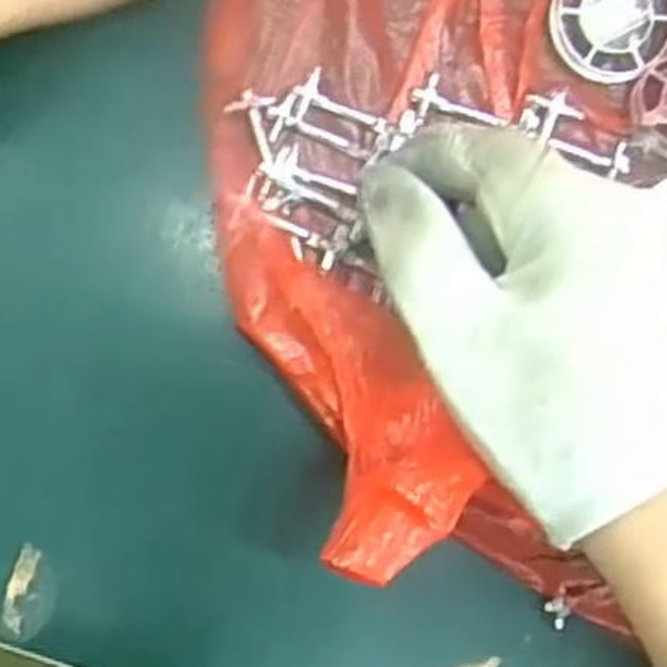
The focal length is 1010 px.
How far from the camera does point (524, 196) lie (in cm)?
26.7

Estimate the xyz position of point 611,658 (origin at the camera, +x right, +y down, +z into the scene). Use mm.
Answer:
(90, 106, 331)

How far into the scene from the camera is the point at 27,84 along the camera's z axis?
0.320 m

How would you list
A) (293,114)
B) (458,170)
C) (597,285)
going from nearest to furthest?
(597,285), (458,170), (293,114)

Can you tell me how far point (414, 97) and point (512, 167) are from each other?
6.9 cm

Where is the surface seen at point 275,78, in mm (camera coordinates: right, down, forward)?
(-19, -81, 327)

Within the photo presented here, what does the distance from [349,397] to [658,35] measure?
0.151 meters

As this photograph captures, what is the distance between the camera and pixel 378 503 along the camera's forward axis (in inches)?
11.05

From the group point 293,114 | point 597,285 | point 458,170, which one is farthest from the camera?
point 293,114

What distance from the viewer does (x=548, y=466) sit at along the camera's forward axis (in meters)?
0.260

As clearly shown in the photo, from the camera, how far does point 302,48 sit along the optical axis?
0.329 metres

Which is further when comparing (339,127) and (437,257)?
(339,127)

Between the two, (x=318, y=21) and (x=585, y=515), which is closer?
(x=585, y=515)

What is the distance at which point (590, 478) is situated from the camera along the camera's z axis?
25.5cm

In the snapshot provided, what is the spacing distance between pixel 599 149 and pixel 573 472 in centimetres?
12.6

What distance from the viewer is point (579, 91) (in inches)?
13.08

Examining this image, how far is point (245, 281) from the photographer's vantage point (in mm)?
303

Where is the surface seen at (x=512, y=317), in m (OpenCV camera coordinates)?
(0.045, -0.004, 0.261)

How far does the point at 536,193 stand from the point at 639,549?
0.311ft

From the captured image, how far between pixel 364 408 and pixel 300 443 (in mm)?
30

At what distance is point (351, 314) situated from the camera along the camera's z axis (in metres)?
0.320

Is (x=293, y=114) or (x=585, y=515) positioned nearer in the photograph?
(x=585, y=515)

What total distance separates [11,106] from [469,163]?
147 mm
